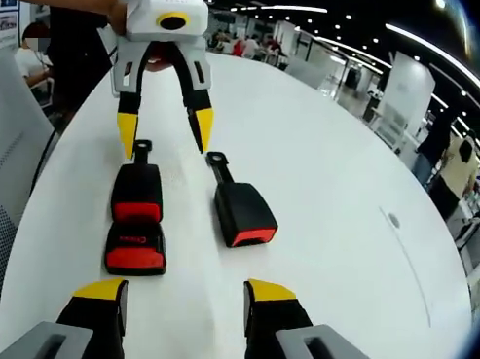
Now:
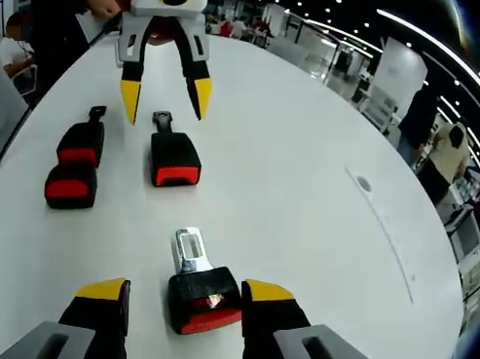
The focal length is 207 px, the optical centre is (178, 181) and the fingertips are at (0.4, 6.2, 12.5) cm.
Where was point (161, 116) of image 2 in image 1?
[215, 157]
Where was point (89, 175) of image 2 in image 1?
[155, 235]
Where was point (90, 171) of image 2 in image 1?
[156, 230]
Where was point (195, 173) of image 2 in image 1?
[270, 233]
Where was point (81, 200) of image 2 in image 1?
[152, 271]
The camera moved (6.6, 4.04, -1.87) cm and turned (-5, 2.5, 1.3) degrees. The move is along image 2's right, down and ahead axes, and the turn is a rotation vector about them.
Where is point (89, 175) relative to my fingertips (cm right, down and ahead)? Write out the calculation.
In image 1: (155, 235)
Lens distortion: too large to triangulate
Depth ≈ 18.9 cm
Right of the camera ≈ -8.7 cm
Down from the camera ≈ -0.6 cm
Offset = (right, down, depth) − fingertips = (-8.7, -0.6, 18.9) − (0.4, 6.2, 12.5) = (-9.1, -6.8, 6.4) cm
Between the fingers? no
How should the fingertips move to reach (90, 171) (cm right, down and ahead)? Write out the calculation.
In image 1: (156, 230)
Lens distortion: too large to triangulate
Depth ≈ 19.6 cm
Right of the camera ≈ -8.9 cm
Down from the camera ≈ -1.0 cm
Offset = (right, down, depth) − fingertips = (-8.9, -1.0, 19.6) − (0.4, 6.2, 12.5) = (-9.3, -7.2, 7.1) cm
Between the fingers? no
